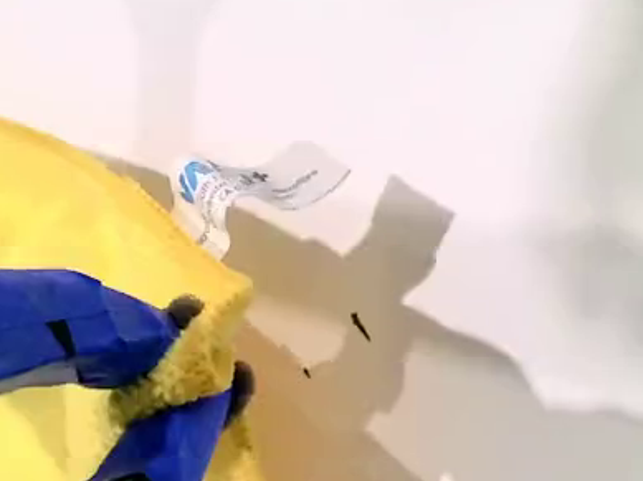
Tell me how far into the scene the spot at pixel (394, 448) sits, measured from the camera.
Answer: In this image, the depth of the spot at pixel (394, 448) is roughly 194 millimeters.
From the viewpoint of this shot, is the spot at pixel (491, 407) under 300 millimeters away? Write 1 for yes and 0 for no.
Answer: 1
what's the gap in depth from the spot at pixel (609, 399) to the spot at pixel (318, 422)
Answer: Measured from the camera, the spot at pixel (318, 422) sits behind the spot at pixel (609, 399) by 36 millimeters.
